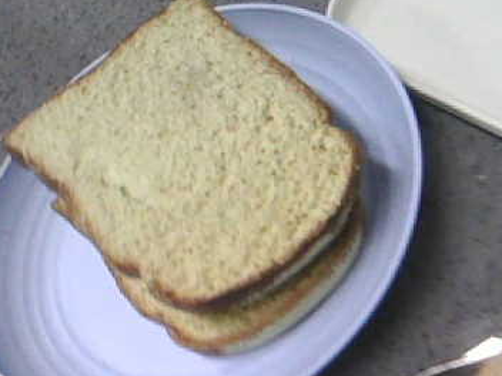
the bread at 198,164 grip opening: 10.5 cm
